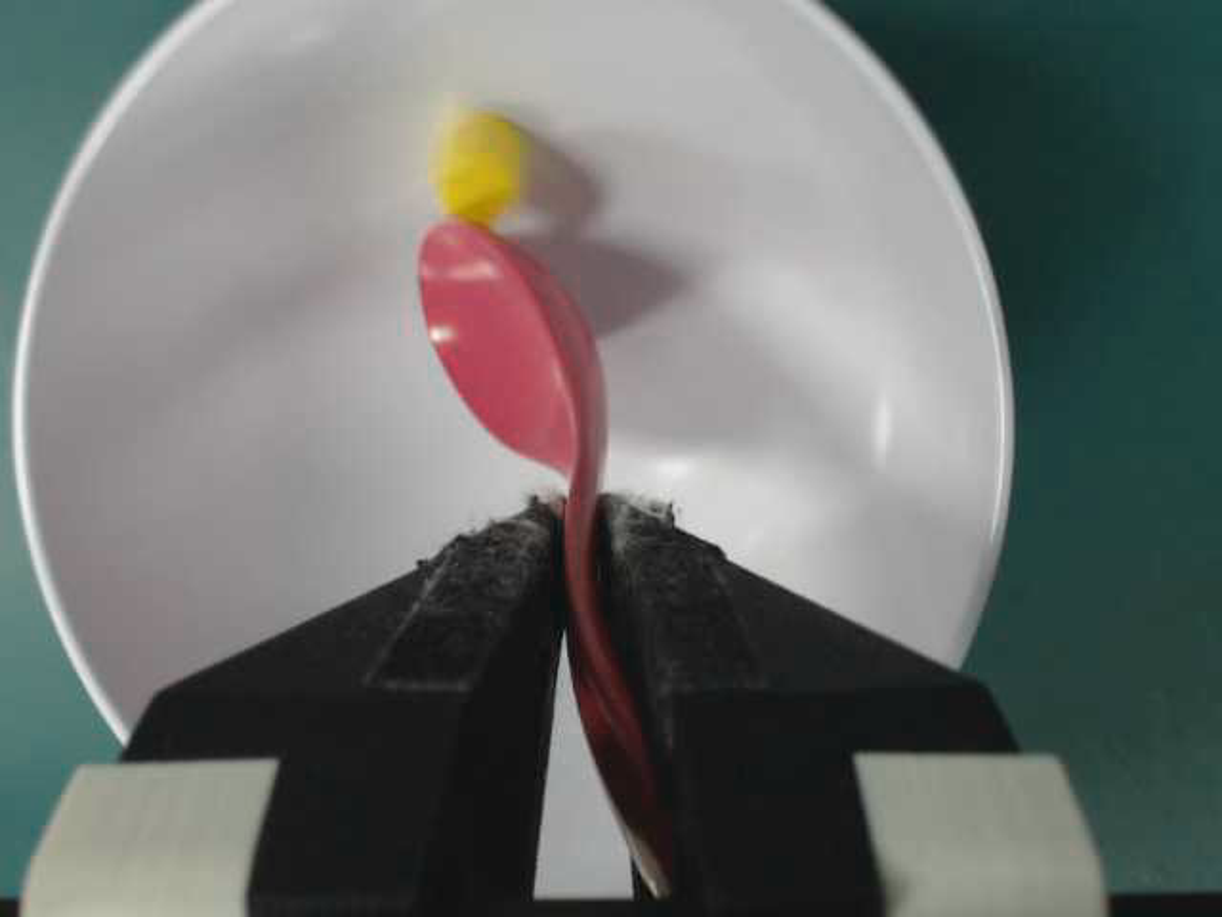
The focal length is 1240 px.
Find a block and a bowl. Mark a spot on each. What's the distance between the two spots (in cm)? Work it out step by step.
Block: pixel (480, 167), depth ≈ 22.0 cm
Bowl: pixel (802, 287), depth ≈ 21.1 cm
Difference in the image plane ≈ 6.0 cm
Depth difference = 22.0 - 21.1 = 0.9 cm
Straight-line distance = sqrt(difference in the image plane^2 + depth difference^2) = sqrt(6.0^2 + 0.9^2) = 6.1 cm
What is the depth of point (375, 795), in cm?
7.9
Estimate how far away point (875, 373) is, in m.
0.20
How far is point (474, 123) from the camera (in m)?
0.22
